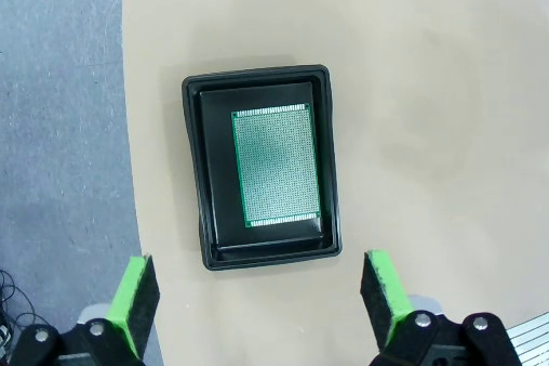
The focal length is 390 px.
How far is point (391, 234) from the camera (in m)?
0.414
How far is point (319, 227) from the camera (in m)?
0.402
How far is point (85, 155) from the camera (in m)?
1.248
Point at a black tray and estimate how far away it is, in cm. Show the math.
Pixel: (214, 97)
Edges: (253, 69), (275, 264)
Apparent size = √((275 − 253)² + (264 − 69)²) = 196 px
Actual size ≈ 19.1 cm
Distance = focal length × actual size / apparent size = 390 × 19.1 / 196 = 38.0 cm
